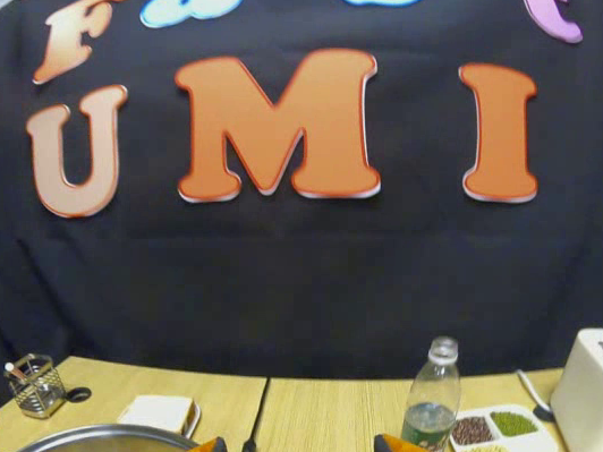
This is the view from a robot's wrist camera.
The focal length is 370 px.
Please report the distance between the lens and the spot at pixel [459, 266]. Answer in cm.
Around 63.1 centimetres
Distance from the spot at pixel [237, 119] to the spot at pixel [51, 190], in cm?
Around 42.1 centimetres
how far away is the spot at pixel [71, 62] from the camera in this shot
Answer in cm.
Around 57.3 centimetres
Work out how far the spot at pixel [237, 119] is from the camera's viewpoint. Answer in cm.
Around 60.6 centimetres
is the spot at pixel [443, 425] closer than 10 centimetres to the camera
Nope
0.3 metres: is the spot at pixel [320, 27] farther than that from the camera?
Yep
